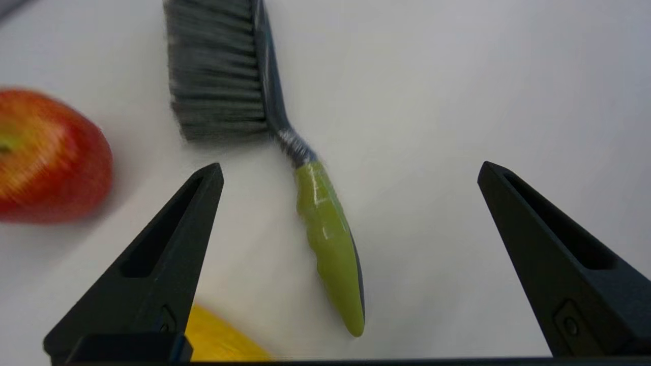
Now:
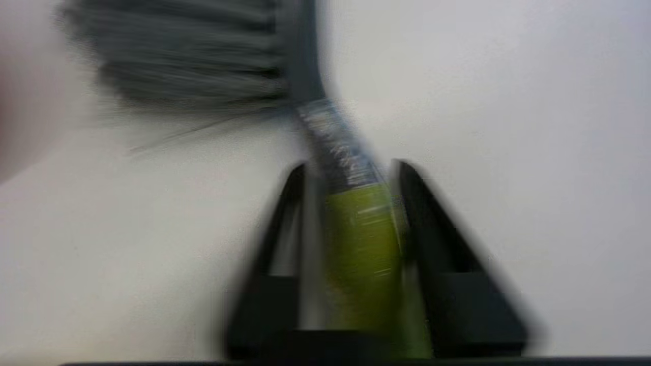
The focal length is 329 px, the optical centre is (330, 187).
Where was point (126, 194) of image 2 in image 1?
hidden
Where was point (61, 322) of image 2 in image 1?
hidden
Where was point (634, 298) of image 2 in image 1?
[460, 210]
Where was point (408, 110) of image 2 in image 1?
[321, 135]
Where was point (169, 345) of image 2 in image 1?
[217, 273]
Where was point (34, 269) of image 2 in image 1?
hidden
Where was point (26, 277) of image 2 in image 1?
hidden
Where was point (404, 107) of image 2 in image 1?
[318, 134]
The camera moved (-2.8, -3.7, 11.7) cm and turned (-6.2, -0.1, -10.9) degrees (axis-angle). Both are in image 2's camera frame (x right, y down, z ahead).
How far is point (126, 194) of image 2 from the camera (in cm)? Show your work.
Match in image 1: hidden, so can't triangulate
Depth ≈ 12.2 cm
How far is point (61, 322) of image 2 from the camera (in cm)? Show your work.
Match in image 1: hidden, so can't triangulate
Depth ≈ 11.4 cm
